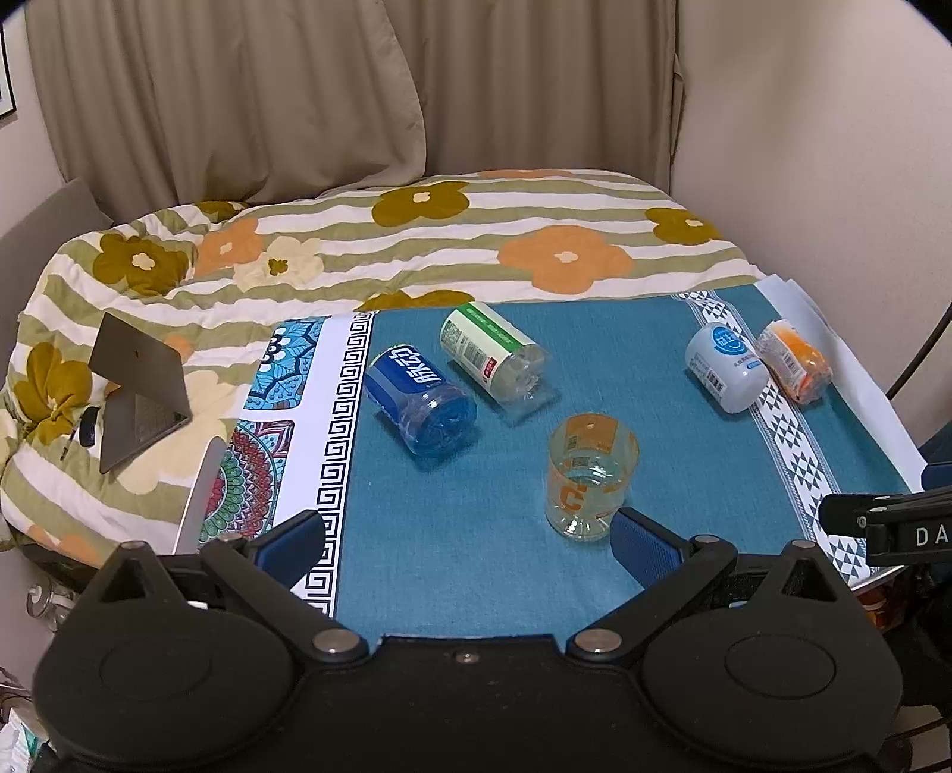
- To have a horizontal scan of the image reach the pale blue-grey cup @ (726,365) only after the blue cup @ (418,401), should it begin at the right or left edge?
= left
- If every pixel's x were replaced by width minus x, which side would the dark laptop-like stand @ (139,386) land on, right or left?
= right
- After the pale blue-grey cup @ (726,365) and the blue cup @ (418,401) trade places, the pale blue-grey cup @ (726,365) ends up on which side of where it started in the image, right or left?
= left
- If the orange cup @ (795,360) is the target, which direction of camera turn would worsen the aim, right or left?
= left
